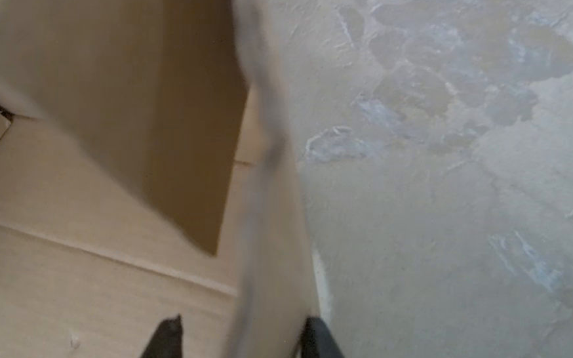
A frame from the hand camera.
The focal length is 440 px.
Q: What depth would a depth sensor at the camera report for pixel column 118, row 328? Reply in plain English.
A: Its depth is about 18.1cm.
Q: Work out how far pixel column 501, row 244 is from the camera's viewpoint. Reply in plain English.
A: Close to 17.8cm.
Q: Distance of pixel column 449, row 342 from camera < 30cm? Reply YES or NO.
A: YES
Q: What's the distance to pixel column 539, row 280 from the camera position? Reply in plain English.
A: The depth is 17.4cm.
